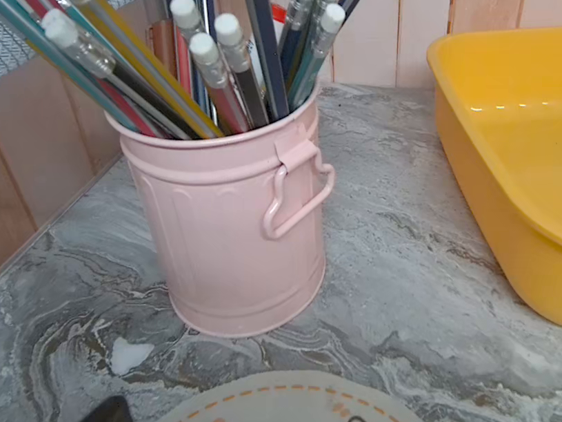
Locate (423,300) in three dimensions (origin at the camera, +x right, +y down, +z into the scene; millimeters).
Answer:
(81, 46, 258)

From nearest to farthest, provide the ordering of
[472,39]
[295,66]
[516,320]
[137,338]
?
[295,66] → [516,320] → [137,338] → [472,39]

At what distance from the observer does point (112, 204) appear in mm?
350

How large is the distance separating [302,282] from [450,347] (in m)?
0.08

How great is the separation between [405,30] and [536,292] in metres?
0.29

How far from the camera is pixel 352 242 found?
0.971ft

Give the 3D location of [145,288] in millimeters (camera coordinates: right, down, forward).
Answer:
(-74, 39, 292)

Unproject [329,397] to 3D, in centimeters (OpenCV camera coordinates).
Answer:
(2.5, 7.9, 22.7)

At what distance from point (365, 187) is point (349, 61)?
0.621ft

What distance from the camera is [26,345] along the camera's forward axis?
0.28 metres

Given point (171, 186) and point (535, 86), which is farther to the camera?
point (535, 86)

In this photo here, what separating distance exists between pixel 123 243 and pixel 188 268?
0.324 ft

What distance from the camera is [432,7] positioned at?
41.1 centimetres

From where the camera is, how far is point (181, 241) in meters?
0.23

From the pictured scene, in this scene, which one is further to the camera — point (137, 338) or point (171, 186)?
point (137, 338)

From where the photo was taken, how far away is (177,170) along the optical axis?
0.661 feet

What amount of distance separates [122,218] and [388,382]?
0.20 metres

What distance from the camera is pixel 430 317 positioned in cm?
24.8

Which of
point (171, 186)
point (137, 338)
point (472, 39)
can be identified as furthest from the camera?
point (472, 39)

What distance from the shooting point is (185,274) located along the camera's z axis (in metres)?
0.24

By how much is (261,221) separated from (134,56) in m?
0.08

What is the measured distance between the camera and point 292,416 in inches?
8.83

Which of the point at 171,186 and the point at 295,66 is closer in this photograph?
the point at 295,66
